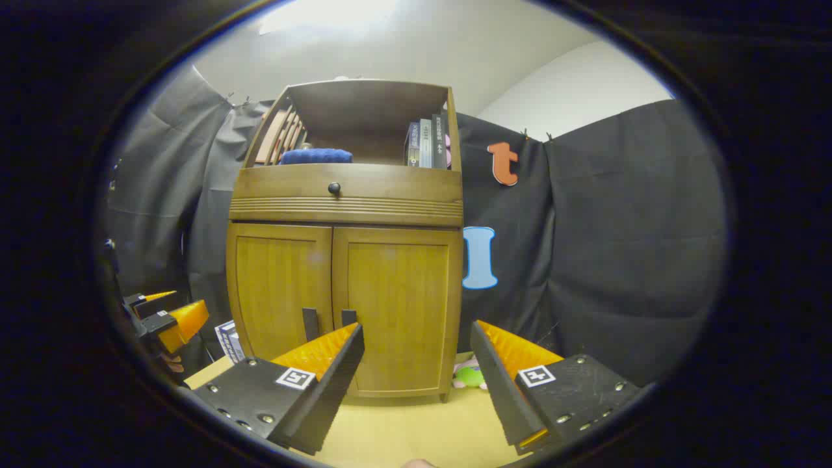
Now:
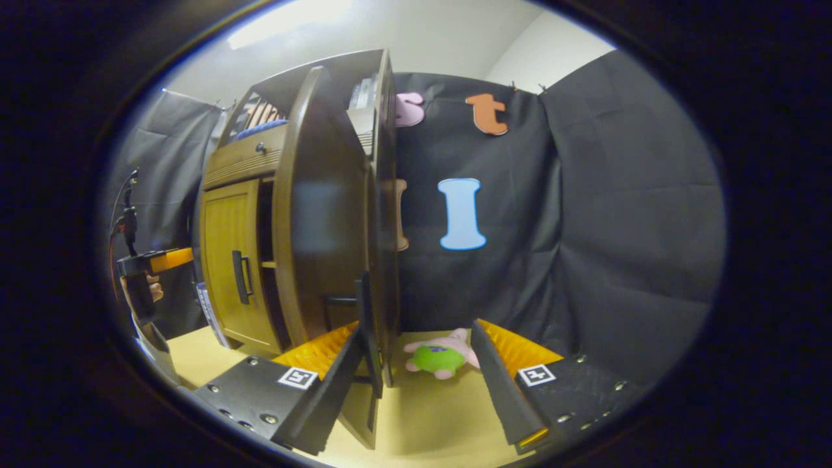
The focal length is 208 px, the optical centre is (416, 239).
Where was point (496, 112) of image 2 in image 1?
[510, 162]
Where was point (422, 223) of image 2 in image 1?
hidden
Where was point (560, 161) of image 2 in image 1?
[555, 211]
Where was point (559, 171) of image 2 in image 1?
[553, 220]
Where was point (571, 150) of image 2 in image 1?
[567, 203]
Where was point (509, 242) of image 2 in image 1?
[512, 281]
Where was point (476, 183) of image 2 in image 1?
[491, 232]
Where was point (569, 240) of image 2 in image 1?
[556, 276]
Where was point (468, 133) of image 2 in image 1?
[486, 182]
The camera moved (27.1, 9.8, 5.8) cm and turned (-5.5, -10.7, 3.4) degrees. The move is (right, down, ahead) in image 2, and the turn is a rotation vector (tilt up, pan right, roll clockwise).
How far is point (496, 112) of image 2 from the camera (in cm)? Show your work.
Same point in image 1: (510, 162)
Lens distortion: too large to triangulate
Estimated depth ~ 79.1 cm
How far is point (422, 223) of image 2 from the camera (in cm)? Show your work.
Same point in image 1: hidden, so can't triangulate
Estimated depth ~ 76.8 cm
